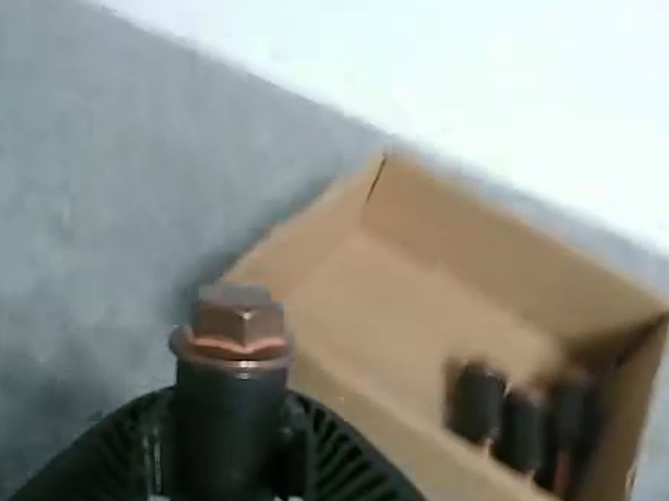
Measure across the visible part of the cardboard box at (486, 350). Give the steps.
Real size ≈ 16.8 cm
Edges: (325, 191), (629, 490)
Apparent size = √((629 − 325)² + (490 − 191)²) = 426 px
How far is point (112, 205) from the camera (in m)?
0.345
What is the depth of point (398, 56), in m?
0.443
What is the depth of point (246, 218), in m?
0.364
